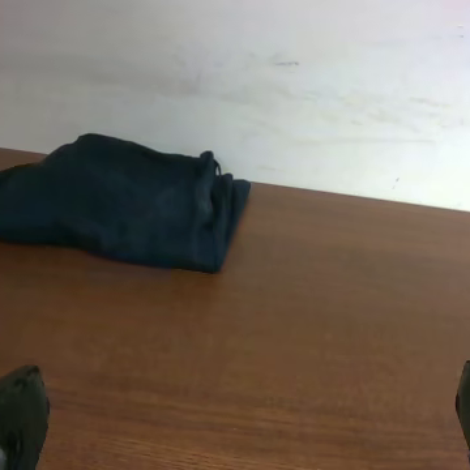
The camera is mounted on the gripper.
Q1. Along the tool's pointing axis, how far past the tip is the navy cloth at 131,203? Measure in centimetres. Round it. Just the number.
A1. 35

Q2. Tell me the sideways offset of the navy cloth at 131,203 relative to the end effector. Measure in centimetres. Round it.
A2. left by 13

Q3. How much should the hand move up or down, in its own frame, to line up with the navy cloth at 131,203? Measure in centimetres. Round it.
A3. down by 10

